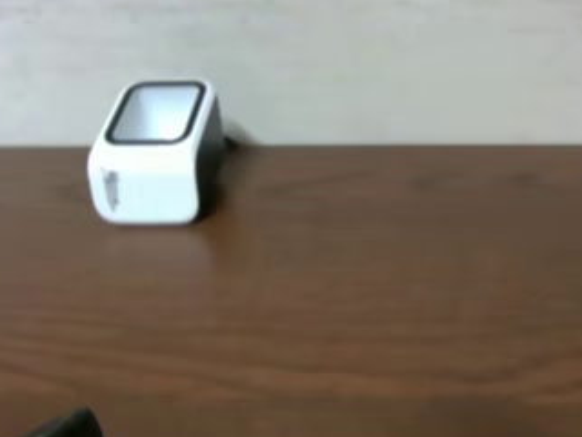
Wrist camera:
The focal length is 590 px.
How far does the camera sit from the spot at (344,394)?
The camera is 32.1 cm from the spot at (344,394).

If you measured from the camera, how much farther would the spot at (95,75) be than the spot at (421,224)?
That's about 15.9 cm.

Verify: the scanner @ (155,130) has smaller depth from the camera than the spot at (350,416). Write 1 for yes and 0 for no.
0

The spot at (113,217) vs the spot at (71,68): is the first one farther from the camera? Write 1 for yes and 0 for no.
0

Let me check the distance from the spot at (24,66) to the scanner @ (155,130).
I'd say 21.9 cm.

